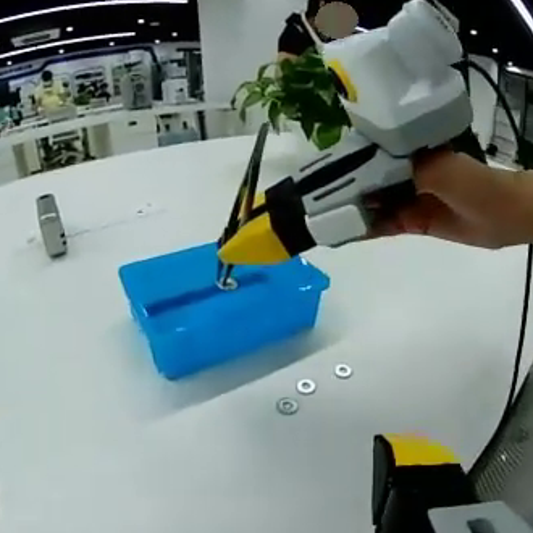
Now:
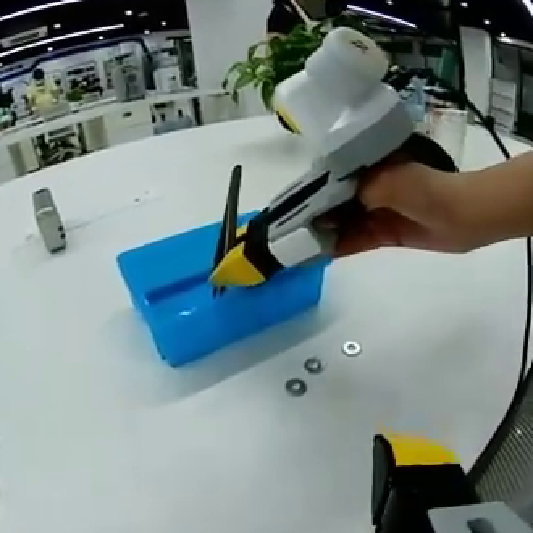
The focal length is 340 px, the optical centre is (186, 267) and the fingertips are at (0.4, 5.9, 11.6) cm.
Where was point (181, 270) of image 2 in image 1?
[182, 285]
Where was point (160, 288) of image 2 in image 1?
[161, 301]
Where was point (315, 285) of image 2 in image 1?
[311, 308]
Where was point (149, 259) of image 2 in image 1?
[150, 272]
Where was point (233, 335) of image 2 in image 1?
[228, 352]
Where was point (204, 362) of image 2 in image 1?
[200, 377]
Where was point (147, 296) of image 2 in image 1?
[147, 308]
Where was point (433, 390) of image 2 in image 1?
[421, 413]
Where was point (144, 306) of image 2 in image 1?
[144, 317]
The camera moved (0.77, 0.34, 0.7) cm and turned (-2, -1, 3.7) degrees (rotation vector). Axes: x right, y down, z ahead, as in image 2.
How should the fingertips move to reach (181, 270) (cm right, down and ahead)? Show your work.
In image 1: (182, 285)
Lens distortion: small
Corrected for the turn = (182, 285) rotated by (2, 1, -3.7) degrees = (189, 273)
Disparity in x = 189 - 181 = 8 px, too small to triangulate
Depth ≈ 35.3 cm
Right of the camera = (x - centre x) * depth / focal length = (181 - 186) * 35.3 / 340 = -0.5 cm
Down from the camera = (y - centre y) * depth / focal length = (270 - 267) * 35.3 / 340 = 0.3 cm
Offset = (right, down, depth) - fingertips = (-0.5, 0.3, 35.3) - (0.4, 5.9, 11.6) = (-0.9, -5.6, 23.7) cm
If I closed now, would that point be between the fingertips? no
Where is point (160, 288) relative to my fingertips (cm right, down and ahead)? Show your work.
In image 1: (161, 301)
Lens distortion: small
Corrected for the turn = (161, 301) rotated by (2, 1, -3.7) degrees = (169, 290)
Disparity in x = 169 - 160 = 9 px, too small to triangulate
Depth ≈ 34.8 cm
Right of the camera = (x - centre x) * depth / focal length = (160 - 186) * 34.8 / 340 = -2.7 cm
Down from the camera = (y - centre y) * depth / focal length = (288 - 267) * 34.8 / 340 = 2.1 cm
Offset = (right, down, depth) - fingertips = (-2.7, 2.1, 34.8) - (0.4, 5.9, 11.6) = (-3.1, -3.8, 23.2) cm
If I closed now, would that point be between the fingertips? no
